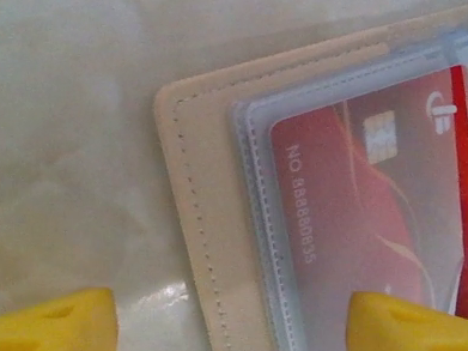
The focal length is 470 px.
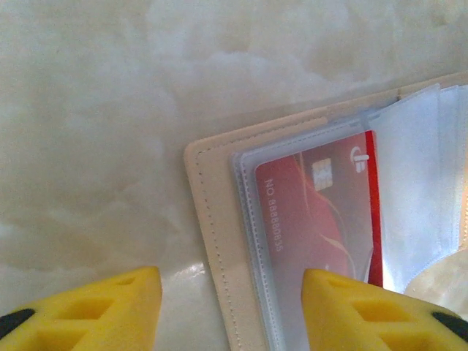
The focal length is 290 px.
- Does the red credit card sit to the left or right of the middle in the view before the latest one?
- right
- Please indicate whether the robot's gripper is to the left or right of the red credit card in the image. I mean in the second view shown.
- left
